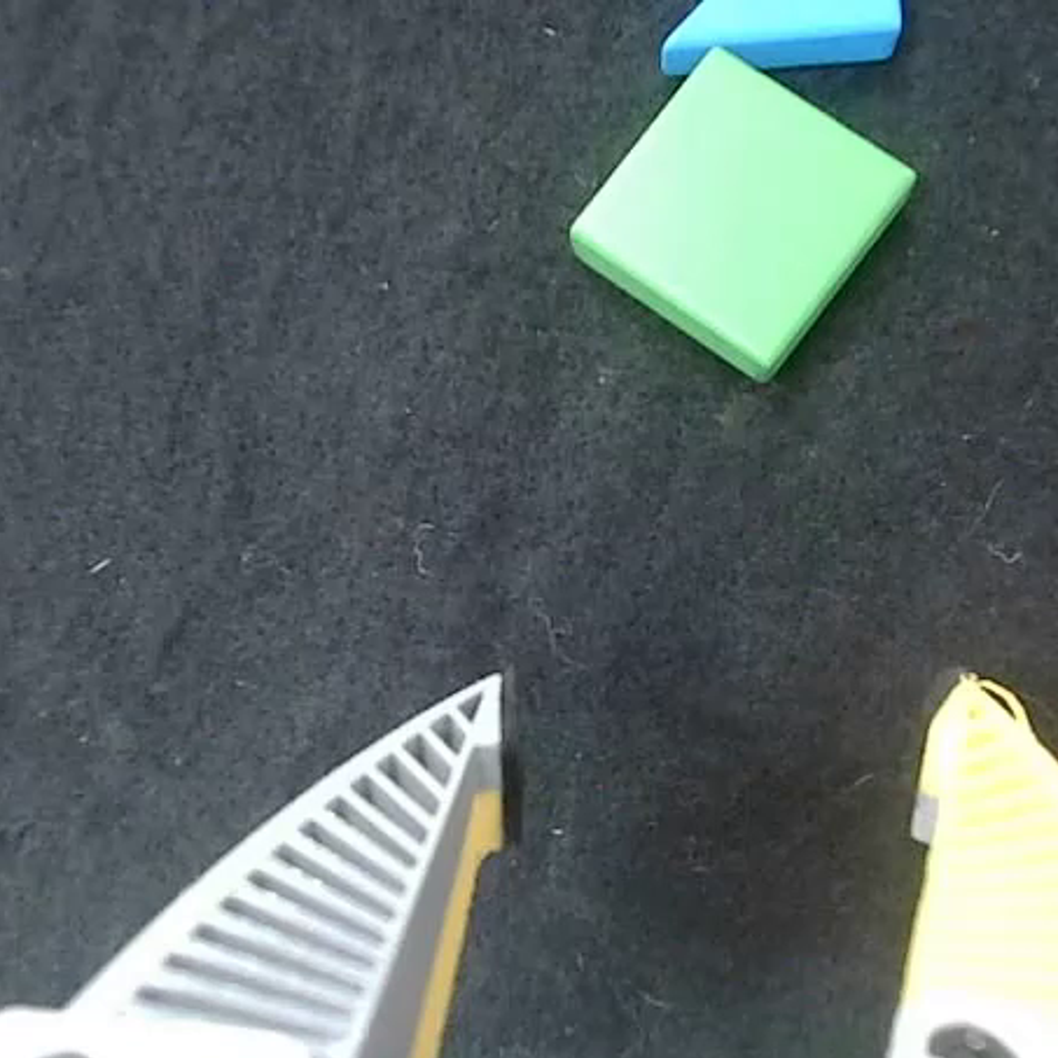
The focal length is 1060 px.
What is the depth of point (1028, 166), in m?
0.155
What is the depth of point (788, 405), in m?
0.153
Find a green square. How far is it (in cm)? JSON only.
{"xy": [746, 211], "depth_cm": 15.1}
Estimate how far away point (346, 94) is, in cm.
16.9
